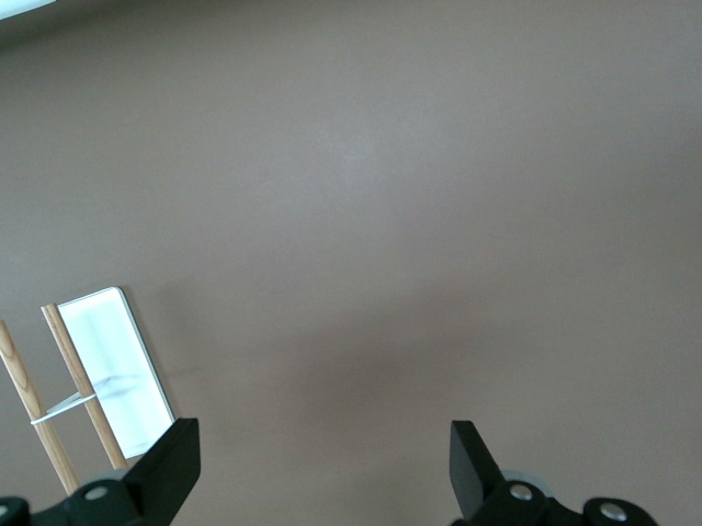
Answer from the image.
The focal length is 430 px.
The distance from the camera to the surface at <371, 484> comes out to 61.0 centimetres.
The surface at <162, 400> lies at a distance from the surface at <371, 484> of about 32.1 centimetres.
Relative to the camera, the surface at <684, 69> sits at a depth of 52.6 centimetres.
The surface at <115, 218> is at a depth of 57.5 centimetres.
Seen from the camera, the surface at <120, 52> lies at a depth of 54.8 centimetres.
The surface at <237, 426> is at a depth of 60.6 centimetres.
The distance from the surface at <120, 52> to the surface at <237, 426> is 53.0 centimetres.
